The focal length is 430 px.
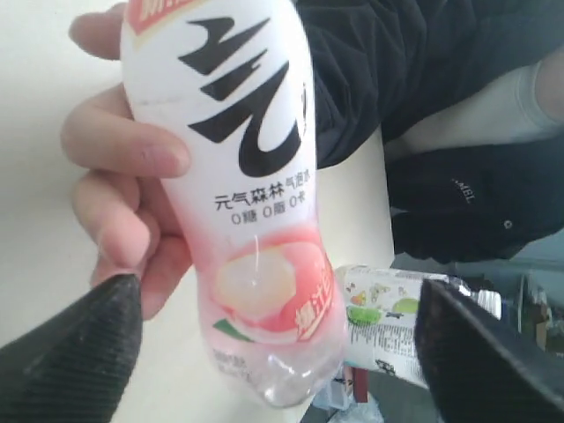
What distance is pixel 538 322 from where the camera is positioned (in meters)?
3.26

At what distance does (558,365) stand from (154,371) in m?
0.27

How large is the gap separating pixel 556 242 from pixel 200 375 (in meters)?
3.48

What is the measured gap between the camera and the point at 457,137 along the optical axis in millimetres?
659

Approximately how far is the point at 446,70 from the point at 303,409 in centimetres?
43.9

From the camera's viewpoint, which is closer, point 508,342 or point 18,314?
point 508,342

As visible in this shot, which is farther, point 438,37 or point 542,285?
point 542,285

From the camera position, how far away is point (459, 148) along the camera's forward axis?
0.67 metres

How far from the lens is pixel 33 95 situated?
223 mm

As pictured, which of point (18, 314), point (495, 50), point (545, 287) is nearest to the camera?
point (18, 314)

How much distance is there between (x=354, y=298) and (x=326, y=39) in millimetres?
280

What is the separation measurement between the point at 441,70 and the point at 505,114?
129mm

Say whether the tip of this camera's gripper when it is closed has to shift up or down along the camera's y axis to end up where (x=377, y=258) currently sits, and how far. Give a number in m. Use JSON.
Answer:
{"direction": "down", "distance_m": 0.072}

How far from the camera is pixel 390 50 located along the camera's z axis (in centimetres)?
38.7

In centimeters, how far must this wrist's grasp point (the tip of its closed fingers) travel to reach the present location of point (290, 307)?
3.3

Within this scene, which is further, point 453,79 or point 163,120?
point 453,79

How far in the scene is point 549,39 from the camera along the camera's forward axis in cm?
52.2

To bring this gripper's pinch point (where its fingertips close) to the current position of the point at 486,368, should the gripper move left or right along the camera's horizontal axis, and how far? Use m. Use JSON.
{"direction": "right", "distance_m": 0.039}

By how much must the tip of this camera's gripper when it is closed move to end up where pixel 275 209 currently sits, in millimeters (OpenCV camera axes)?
(-3, -26, 22)

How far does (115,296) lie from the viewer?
101 millimetres

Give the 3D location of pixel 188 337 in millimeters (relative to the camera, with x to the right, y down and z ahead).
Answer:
(-68, 107, 321)

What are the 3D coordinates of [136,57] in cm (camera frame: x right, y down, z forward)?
(-4.1, -3.8, 12.3)

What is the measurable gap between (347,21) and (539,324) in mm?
3632

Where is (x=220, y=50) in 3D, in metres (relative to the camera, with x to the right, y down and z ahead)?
(-0.016, -0.039, 0.120)

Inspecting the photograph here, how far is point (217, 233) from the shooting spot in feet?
0.47

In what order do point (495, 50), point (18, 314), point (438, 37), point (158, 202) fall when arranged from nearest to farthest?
1. point (158, 202)
2. point (18, 314)
3. point (438, 37)
4. point (495, 50)

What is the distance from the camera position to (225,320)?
15.5 centimetres
